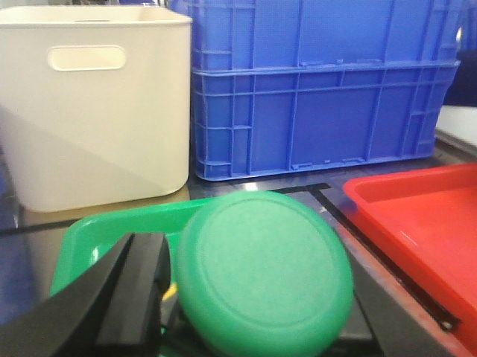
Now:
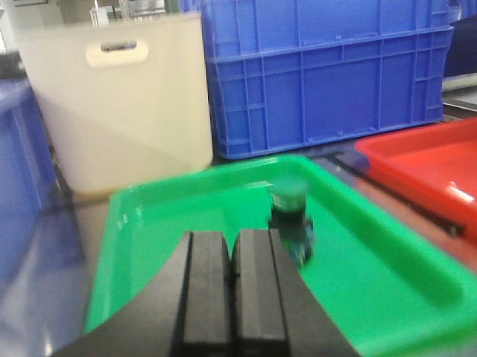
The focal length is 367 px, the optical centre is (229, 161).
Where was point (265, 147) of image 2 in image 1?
[246, 171]
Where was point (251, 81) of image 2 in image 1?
[240, 99]
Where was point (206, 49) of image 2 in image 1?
[194, 58]
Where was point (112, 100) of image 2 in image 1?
[77, 110]
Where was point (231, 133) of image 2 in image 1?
[211, 153]
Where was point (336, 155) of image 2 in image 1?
[321, 189]
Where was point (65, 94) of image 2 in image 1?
[19, 99]
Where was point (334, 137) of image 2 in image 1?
[320, 165]
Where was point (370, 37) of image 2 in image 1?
[373, 64]
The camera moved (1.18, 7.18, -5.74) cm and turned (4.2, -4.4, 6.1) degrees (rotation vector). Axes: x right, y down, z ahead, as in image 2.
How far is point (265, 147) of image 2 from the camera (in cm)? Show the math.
Same point in image 1: (246, 171)
Lens distortion: small
Without the rotation = (246, 171) rotated by (-4.2, 4.4, -6.1) degrees = (277, 195)
Parallax in y = 195 - 147 = 48 px
Pixels from centre = 195 - 161 = 34 px
Depth = (focal length * move down - pixels from centre * move ahead) / parallax = (367 * 7.18 - 34 * (-5.74)) / 48 = (2635.06 - (-195.16)) / 48 = 2830.22 / 48 = 59.0 cm
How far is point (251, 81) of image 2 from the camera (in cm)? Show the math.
Same point in image 1: (240, 99)
Lens distortion: small
Without the rotation = (240, 99) rotated by (-4.2, 4.4, -6.1) degrees = (263, 124)
Parallax in y = 124 - 81 = 43 px
Pixels from centre = 124 - 161 = -37 px
Depth = (focal length * move down - pixels from centre * move ahead) / parallax = (367 * 7.18 - (-37) * (-5.74)) / 43 = (2635.06 - 212.38) / 43 = 2422.68 / 43 = 56.3 cm
